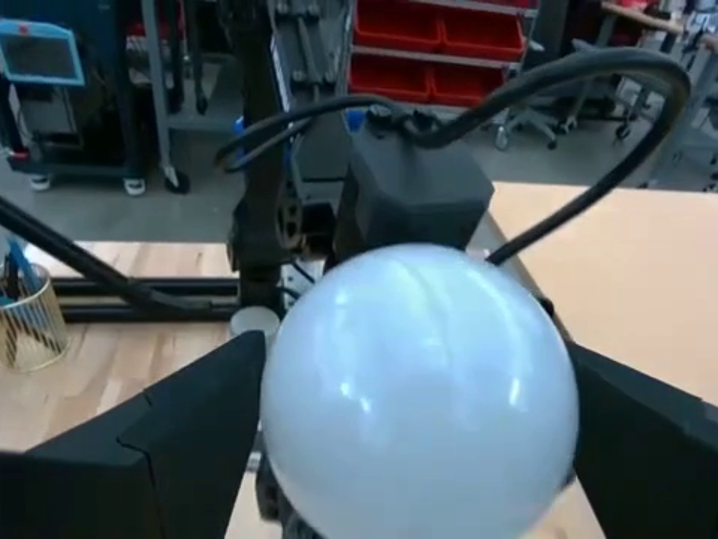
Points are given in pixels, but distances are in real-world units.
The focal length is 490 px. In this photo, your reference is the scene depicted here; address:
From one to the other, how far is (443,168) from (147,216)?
226.5cm

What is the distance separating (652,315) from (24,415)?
860mm

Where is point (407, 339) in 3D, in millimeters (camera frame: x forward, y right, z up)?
(81, 8, -12)

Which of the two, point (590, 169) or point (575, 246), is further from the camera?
point (590, 169)

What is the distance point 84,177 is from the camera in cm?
244.6

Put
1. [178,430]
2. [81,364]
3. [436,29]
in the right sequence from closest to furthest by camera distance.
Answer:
[178,430] → [81,364] → [436,29]

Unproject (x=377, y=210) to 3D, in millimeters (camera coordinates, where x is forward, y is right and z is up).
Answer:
(196, 8, 24)

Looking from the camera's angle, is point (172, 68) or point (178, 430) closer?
point (178, 430)

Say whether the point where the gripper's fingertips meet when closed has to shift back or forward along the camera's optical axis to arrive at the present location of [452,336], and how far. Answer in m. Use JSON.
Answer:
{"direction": "back", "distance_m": 0.029}

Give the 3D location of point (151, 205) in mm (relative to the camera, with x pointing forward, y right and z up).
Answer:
(2301, -984, 302)

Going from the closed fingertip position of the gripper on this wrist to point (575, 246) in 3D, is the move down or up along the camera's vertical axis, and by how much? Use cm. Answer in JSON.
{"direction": "up", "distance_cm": 6.2}

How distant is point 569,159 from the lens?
10.583ft

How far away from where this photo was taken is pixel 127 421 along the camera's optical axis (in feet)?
0.213

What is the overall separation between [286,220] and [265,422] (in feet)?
0.644

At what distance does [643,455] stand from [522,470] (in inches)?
0.72

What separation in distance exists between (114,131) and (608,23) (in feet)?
10.405

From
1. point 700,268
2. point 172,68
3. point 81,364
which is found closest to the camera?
point 81,364

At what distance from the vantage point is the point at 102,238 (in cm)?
205.4

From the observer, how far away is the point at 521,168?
3036mm

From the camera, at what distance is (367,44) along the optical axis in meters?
2.988

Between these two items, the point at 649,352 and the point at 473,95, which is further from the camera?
the point at 473,95

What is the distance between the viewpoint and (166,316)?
641 millimetres

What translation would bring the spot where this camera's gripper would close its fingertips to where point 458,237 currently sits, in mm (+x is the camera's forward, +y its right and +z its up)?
(102, 32, 33)

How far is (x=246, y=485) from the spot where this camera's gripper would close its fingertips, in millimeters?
440

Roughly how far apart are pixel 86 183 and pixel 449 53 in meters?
2.256

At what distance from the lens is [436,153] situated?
0.216 meters

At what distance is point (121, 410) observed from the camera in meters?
0.068
